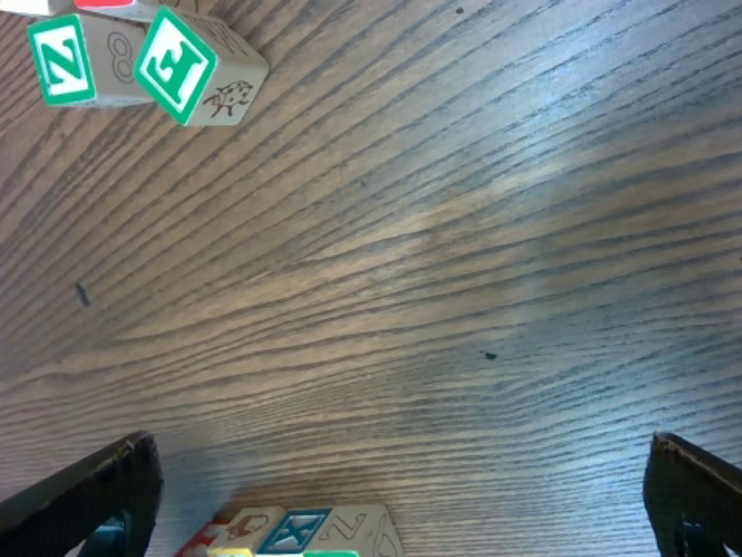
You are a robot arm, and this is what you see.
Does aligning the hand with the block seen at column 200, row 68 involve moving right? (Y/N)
N
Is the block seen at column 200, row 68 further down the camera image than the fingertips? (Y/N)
N
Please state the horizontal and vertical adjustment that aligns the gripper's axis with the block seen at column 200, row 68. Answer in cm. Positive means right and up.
[-6.9, 6.5]
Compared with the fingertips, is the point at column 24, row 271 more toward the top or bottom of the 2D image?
top
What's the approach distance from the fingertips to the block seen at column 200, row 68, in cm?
11.1
